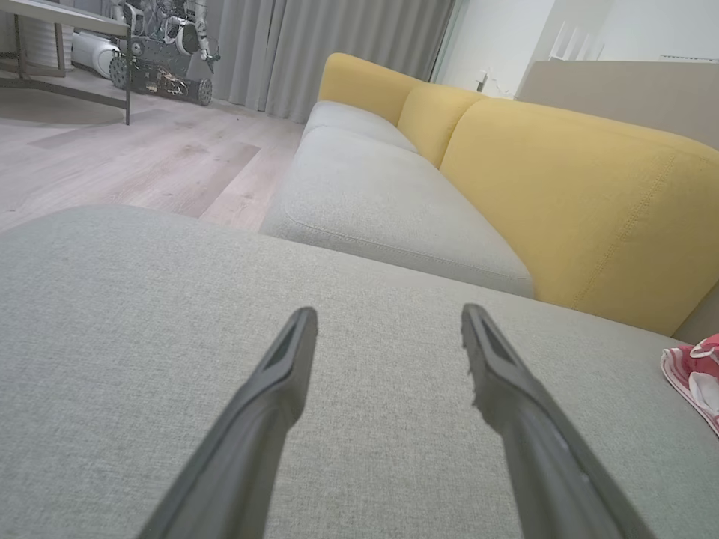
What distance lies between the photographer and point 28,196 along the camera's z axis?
3.644ft

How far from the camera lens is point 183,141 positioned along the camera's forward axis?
202.0 cm

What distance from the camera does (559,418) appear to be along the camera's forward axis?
0.212 feet

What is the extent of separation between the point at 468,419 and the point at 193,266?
286 millimetres

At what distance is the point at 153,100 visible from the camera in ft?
8.65

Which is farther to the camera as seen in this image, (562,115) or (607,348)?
(562,115)

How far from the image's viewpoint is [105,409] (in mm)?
215

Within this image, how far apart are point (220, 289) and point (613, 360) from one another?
44.4 cm

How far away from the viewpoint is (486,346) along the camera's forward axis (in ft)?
0.28

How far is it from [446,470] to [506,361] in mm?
189

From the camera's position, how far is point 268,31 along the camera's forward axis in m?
3.25

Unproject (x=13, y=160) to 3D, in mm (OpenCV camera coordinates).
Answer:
(-1171, -369, 1283)

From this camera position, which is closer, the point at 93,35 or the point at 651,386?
the point at 651,386

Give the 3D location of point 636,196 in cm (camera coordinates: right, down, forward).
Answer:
(49.6, -13.2, 61.8)

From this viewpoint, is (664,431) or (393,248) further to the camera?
(393,248)

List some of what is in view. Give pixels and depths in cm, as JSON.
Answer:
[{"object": "mustard-yellow upholstered backrest", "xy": [581, 203], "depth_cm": 72.5}]

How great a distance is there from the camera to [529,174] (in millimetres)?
939

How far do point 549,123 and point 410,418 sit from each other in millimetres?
971
